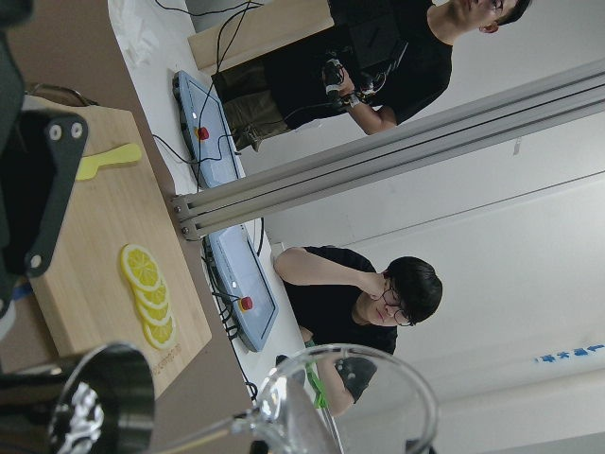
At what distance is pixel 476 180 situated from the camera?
240.7 cm

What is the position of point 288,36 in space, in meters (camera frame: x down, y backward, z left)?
(-0.515, -1.191, 0.040)

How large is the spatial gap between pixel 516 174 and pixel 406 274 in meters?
1.387

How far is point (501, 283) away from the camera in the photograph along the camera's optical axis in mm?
2510

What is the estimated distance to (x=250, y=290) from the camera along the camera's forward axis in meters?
1.050

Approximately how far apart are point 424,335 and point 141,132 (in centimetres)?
238.9

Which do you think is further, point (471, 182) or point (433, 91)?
point (471, 182)

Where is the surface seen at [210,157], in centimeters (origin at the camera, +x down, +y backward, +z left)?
(-16.1, -103.5, 22.1)

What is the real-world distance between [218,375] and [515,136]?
0.518 m

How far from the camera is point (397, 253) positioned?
2.563 metres

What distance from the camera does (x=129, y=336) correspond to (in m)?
0.451

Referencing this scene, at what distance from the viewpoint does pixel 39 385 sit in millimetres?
111

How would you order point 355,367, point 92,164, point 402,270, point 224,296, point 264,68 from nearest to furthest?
point 355,367 < point 92,164 < point 224,296 < point 402,270 < point 264,68

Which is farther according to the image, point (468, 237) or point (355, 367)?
point (468, 237)

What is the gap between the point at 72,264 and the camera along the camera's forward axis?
40.4 centimetres

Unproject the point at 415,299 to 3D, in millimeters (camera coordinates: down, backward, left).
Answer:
(223, -1317, -337)

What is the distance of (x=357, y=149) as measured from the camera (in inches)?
23.03

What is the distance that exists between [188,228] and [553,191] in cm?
228.9

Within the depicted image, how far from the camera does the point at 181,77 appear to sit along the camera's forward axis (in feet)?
3.351

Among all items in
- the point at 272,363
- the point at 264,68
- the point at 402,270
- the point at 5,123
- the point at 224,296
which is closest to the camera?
the point at 5,123

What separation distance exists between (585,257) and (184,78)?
235.2 centimetres

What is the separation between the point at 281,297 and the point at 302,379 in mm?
1172

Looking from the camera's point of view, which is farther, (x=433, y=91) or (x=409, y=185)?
(x=409, y=185)
